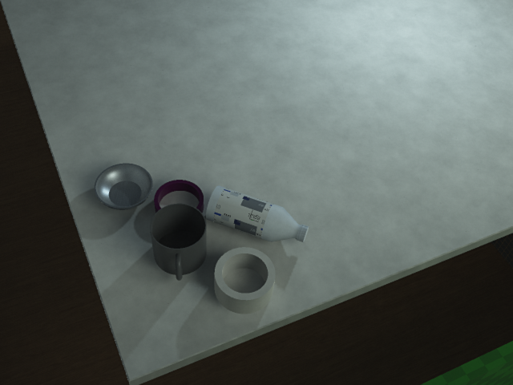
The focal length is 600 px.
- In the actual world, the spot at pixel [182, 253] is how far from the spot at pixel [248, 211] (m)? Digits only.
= 0.143
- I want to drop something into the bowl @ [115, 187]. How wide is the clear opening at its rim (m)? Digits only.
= 0.101
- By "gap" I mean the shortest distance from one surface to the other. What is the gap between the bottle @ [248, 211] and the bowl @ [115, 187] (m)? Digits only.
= 0.116
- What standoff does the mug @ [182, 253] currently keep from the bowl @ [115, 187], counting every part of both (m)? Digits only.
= 0.068
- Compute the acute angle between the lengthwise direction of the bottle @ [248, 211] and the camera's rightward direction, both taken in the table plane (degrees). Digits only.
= 21
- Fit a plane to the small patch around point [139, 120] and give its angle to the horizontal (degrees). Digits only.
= 0
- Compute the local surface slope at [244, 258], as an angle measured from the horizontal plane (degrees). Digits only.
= 90
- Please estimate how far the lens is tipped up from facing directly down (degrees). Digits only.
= 38
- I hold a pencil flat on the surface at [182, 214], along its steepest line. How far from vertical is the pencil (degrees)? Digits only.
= 0
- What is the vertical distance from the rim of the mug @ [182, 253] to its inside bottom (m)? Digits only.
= 0.079
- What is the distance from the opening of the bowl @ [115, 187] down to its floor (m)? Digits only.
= 0.025
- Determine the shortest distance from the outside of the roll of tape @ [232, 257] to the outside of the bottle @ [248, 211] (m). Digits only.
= 0.040
